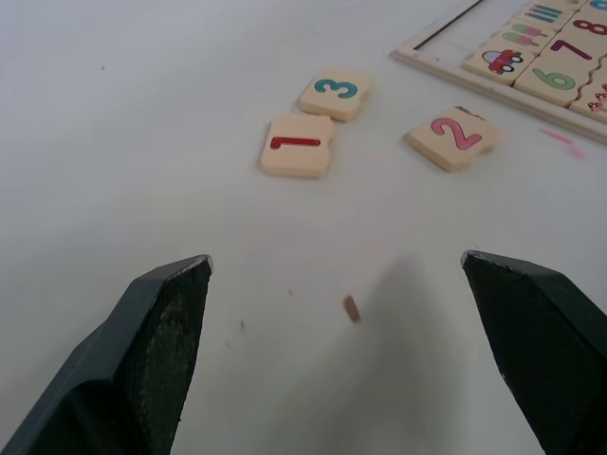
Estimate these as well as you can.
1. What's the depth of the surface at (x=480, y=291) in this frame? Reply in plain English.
Seen from the camera, the surface at (x=480, y=291) lies at a depth of 0.093 meters.
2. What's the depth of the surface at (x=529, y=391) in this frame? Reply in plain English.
Seen from the camera, the surface at (x=529, y=391) lies at a depth of 0.074 meters.
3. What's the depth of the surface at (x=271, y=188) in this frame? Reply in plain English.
Seen from the camera, the surface at (x=271, y=188) lies at a depth of 0.147 meters.
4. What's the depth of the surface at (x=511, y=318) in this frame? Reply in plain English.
Seen from the camera, the surface at (x=511, y=318) lies at a depth of 0.080 meters.
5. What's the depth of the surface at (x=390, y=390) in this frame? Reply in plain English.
Seen from the camera, the surface at (x=390, y=390) lies at a depth of 0.101 meters.
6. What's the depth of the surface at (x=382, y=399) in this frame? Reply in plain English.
Seen from the camera, the surface at (x=382, y=399) lies at a depth of 0.100 meters.
